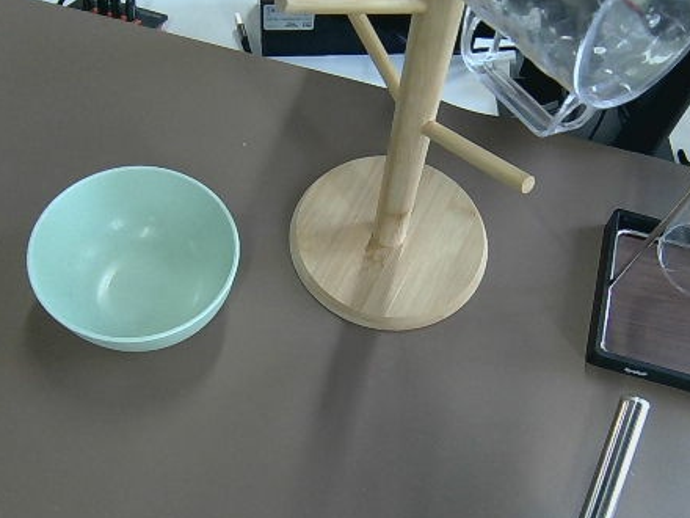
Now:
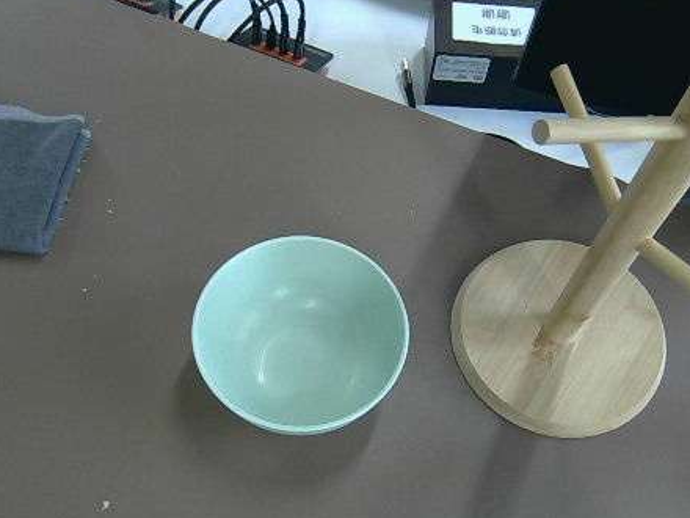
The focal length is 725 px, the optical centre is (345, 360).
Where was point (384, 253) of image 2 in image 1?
[221, 184]
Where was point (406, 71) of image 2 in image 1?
[241, 25]
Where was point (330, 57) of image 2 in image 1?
[164, 18]
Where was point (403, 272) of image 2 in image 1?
[241, 201]
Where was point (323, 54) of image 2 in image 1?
[157, 15]
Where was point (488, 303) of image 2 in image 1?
[321, 218]
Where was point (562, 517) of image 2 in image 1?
[404, 399]
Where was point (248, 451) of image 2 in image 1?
[102, 376]
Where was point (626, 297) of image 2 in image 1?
[446, 199]
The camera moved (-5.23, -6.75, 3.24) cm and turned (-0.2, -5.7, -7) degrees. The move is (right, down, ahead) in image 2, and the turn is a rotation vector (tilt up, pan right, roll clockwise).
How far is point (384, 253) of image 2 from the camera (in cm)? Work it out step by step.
Same point in image 1: (221, 184)
Lens distortion: small
With the camera's turn undone = (221, 184) rotated by (0.2, 5.7, 7) degrees = (316, 174)
Disparity in y = 174 - 253 = -79 px
Pixels from centre = 174 - 360 = -186 px
Depth = (focal length * move down - pixels from centre * move ahead) / disparity = (725 * (-6.75) - (-186) * 3.24) / (-79) = (-4893.75 - (-602.64)) / (-79) = -4291.11 / (-79) = 54.3 cm
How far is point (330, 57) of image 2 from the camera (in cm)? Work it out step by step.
Same point in image 1: (164, 18)
Lens distortion: small
With the camera's turn undone = (164, 18) rotated by (0.2, 5.7, 7) degrees = (281, 6)
Disparity in y = 6 - 57 = -51 px
Pixels from centre = 6 - 360 = -354 px
Depth = (focal length * move down - pixels from centre * move ahead) / disparity = (725 * (-6.75) - (-354) * 3.24) / (-51) = (-4893.75 - (-1146.96)) / (-51) = -3746.79 / (-51) = 73.5 cm
